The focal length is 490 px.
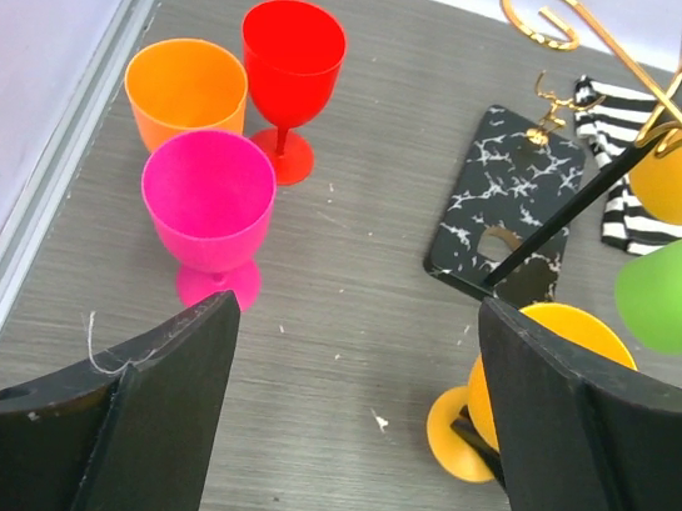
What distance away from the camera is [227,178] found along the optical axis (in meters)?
0.365

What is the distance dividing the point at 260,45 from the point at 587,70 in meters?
0.537

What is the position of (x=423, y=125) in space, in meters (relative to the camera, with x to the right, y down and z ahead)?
(0.102, -0.160, 0.596)

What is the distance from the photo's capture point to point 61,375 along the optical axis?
8.7 centimetres

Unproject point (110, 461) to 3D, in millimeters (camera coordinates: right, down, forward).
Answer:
(-35, 32, 77)

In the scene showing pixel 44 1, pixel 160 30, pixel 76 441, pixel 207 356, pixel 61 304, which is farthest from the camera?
pixel 160 30

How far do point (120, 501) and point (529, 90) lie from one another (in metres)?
0.709

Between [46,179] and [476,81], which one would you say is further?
[476,81]

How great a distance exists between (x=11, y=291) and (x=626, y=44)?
886 millimetres

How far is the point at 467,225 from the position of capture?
51.9 cm

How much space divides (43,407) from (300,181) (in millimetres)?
473

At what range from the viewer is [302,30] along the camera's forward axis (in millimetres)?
418

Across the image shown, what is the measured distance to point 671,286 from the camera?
335 mm

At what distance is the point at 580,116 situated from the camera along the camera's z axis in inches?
25.62

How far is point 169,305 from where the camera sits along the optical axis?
1.452 ft

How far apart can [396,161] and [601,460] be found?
1.676ft

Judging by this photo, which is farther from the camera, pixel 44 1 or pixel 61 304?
pixel 44 1

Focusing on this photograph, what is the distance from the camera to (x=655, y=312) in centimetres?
34.9

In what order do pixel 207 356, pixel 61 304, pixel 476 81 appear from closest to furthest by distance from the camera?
pixel 207 356
pixel 61 304
pixel 476 81

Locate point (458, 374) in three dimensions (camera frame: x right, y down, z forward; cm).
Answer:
(11.3, 11.3, 46.4)

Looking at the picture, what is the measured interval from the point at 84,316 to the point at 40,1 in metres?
0.302

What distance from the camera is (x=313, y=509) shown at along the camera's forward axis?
1.287ft

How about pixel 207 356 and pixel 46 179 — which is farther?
pixel 46 179
